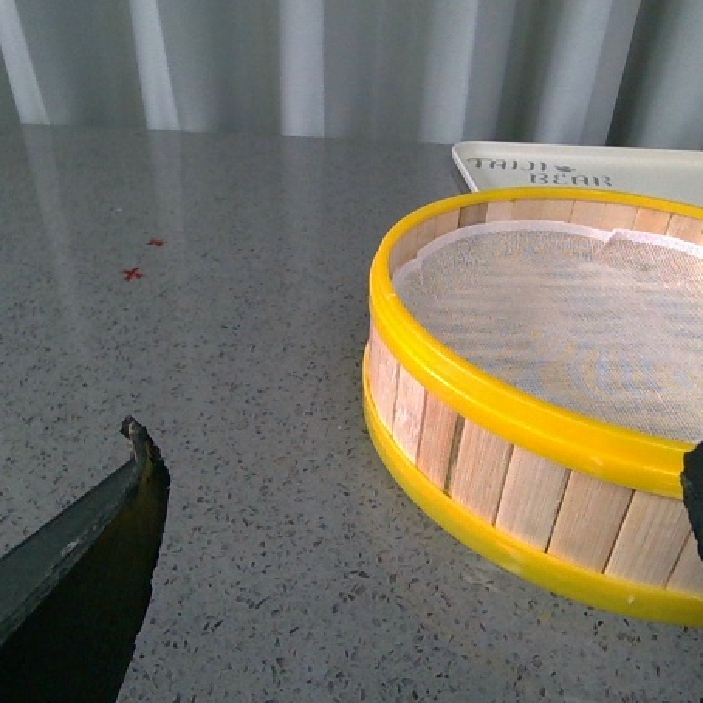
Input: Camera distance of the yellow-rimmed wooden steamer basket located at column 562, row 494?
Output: 185 millimeters.
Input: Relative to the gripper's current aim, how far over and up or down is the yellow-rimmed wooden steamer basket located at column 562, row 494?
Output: 51 millimeters right; 63 millimeters down.
